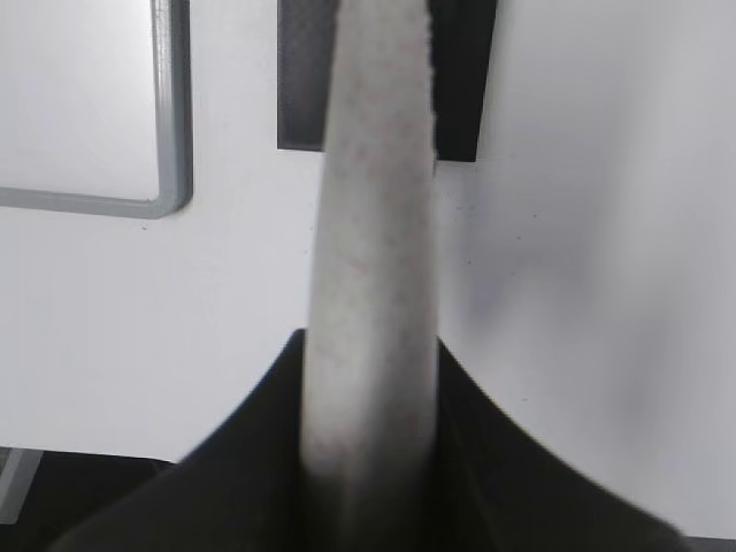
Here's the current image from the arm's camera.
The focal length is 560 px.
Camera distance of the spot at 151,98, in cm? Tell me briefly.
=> 20.8 cm from the camera.
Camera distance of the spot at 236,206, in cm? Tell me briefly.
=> 22.9 cm from the camera.
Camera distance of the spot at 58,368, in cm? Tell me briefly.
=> 26.0 cm from the camera.
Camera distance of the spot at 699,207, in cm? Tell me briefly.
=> 22.7 cm from the camera.
